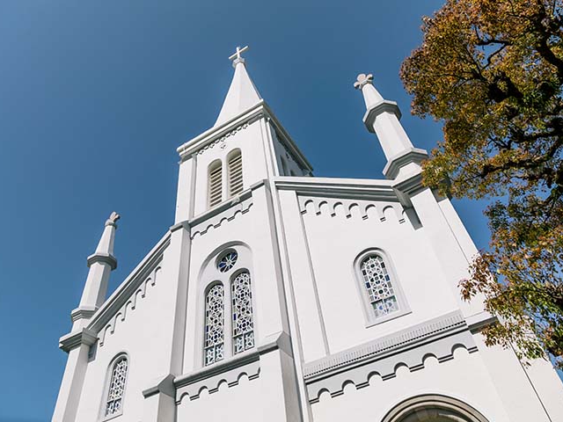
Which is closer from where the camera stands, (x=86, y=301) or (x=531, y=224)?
(x=531, y=224)

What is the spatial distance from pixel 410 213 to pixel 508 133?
3.56 meters

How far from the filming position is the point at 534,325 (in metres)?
4.83

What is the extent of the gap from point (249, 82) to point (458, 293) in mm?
17605

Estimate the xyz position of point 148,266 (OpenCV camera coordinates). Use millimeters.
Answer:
(-4243, 1777, 12789)

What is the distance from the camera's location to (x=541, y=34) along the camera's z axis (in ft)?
16.3

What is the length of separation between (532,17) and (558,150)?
1.77m

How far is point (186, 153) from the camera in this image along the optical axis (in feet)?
53.0

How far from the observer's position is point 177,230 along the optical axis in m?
12.8

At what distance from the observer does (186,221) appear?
13.0 m

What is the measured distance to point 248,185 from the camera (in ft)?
42.7

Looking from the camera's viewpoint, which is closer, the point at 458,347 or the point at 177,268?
the point at 458,347

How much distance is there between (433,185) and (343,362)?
371 cm

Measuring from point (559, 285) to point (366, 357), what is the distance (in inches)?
152

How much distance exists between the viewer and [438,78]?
19.4 ft

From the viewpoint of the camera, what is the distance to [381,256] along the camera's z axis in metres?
8.95

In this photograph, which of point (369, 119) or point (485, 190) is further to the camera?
point (369, 119)

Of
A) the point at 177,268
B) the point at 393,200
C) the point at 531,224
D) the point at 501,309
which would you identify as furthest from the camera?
the point at 177,268

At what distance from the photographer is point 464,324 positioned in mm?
7001

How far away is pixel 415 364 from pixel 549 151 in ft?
13.3

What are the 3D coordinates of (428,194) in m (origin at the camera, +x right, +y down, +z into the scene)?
(3.15, -0.35, 8.67)

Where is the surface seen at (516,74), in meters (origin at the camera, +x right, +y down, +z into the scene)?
(3.19, -1.86, 5.52)

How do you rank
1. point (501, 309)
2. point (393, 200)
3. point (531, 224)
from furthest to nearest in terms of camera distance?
point (393, 200)
point (531, 224)
point (501, 309)
